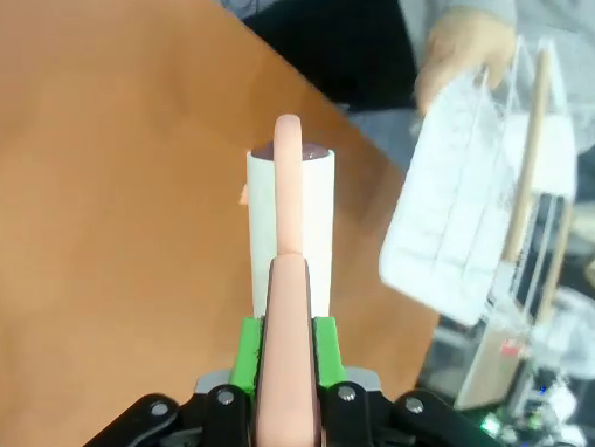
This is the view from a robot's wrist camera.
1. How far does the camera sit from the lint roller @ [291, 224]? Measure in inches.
6.2
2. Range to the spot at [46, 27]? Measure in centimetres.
33.1
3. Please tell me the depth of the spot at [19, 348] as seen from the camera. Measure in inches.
14.4
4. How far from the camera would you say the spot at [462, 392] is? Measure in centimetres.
171.3
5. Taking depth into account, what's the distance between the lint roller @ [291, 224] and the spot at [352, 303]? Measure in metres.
0.651
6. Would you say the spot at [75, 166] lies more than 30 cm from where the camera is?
yes
